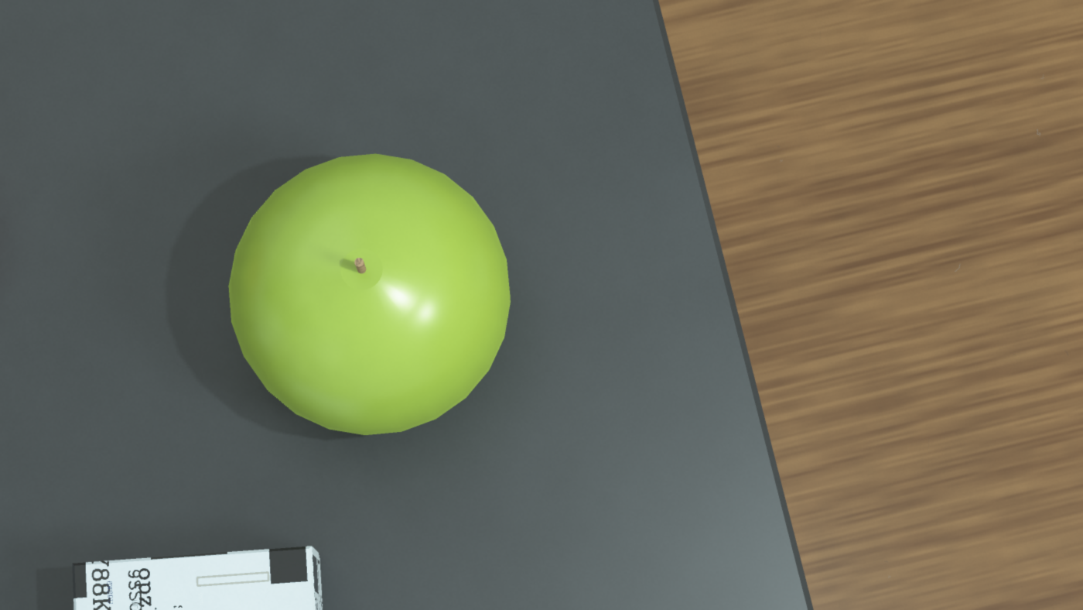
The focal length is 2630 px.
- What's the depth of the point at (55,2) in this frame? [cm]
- 81.5 centimeters
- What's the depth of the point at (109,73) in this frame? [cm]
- 81.1 centimeters
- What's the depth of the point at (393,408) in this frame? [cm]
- 73.8 centimeters
